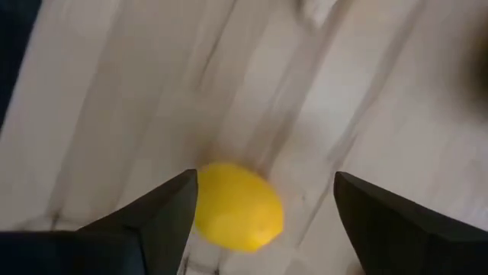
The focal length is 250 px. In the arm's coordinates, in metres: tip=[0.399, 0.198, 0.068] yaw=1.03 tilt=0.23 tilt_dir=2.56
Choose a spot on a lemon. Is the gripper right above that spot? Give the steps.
Lemon: pixel (238, 206)
Going straight down, the gripper lands at: (260, 152)
Gap right in the image ≈ -0.015 m
Gap up in the image ≈ -0.024 m
Image right, in the arm's axes = (cos(yaw), sin(yaw)) = (cos(1.03), sin(1.03)) = (0.515, 0.857)
Image up, in the arm's axes = (-sin(yaw), cos(yaw)) = (-0.857, 0.515)
Move = gap right × image right + gap up × image up = -0.015 × (0.515, 0.857) + (-0.024) × (-0.857, 0.515) = (0.013, -0.025) m
Goal = tip + move = (0.399, 0.198) + (0.013, -0.025) = (0.412, 0.173) m
Length of the move = √(0.013² + (-0.025)²) = 0.028 m
Lined up (within 0.02 m)? 0.028 ≥ 0.02, so no
